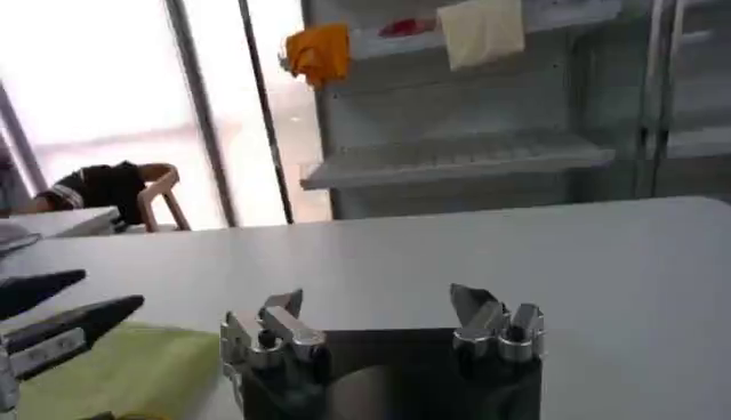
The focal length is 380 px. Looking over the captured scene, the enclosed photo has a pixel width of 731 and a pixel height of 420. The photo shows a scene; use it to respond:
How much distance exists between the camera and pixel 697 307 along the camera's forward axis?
1.018ft

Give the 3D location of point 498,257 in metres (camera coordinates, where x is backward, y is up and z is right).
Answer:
(-0.438, -0.046, 0.149)

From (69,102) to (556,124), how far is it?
2401mm

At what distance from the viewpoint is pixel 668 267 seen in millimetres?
369

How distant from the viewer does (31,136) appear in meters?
2.140

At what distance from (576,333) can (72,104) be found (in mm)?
2559

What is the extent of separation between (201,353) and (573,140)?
1185 mm

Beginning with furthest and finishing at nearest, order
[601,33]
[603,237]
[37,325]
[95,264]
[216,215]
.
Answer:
[216,215]
[601,33]
[95,264]
[603,237]
[37,325]

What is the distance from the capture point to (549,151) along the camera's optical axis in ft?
3.580

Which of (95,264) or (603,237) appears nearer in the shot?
(603,237)

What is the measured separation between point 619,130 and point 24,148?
115.72 inches

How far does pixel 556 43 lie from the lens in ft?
4.135

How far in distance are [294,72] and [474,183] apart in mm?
781

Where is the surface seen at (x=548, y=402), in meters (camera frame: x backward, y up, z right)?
(-0.248, -0.122, 0.119)

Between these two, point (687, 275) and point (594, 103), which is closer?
point (687, 275)

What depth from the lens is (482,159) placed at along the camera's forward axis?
3.664 feet

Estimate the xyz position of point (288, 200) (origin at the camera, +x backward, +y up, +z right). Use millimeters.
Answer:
(-1140, 51, -245)

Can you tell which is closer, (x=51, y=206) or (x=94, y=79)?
(x=51, y=206)

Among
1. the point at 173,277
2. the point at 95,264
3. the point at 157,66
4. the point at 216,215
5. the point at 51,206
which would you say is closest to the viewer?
the point at 173,277

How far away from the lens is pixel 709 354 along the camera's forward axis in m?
0.265

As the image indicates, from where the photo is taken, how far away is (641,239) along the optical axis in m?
0.429

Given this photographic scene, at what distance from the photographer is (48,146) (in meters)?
2.148

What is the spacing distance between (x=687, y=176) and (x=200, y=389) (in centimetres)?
157.6
